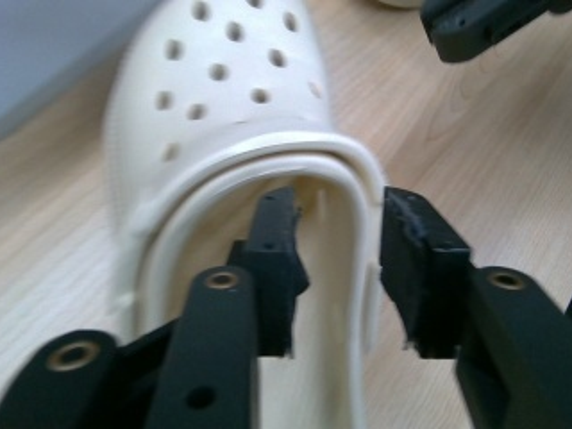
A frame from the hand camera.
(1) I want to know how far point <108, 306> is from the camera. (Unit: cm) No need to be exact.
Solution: 18 cm.
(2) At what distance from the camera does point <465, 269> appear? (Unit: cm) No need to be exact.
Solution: 8 cm.
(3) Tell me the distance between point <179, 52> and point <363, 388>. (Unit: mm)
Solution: 177 mm.
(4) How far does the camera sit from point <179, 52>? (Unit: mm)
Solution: 160 mm.
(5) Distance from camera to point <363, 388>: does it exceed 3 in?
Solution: Yep.
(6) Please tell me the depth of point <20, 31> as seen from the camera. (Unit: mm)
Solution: 208 mm.
